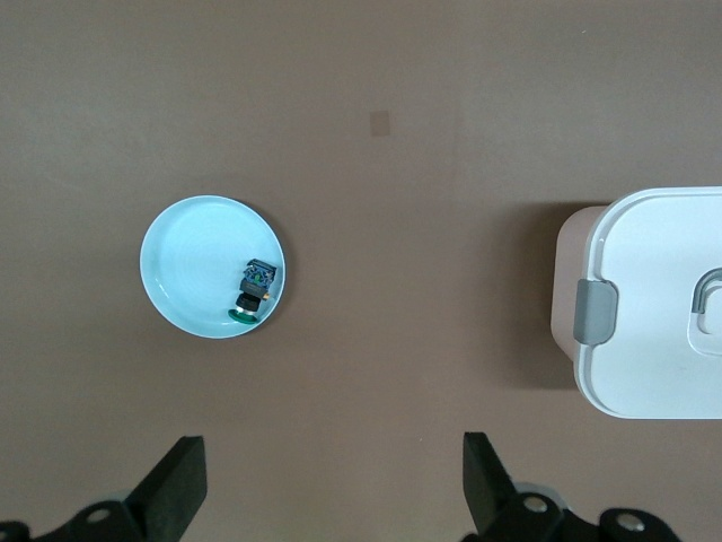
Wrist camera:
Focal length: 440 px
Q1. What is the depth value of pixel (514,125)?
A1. 53.8 centimeters

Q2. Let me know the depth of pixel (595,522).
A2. 61.3 centimeters

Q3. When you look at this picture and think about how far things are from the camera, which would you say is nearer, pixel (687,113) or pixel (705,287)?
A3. Pixel (705,287)

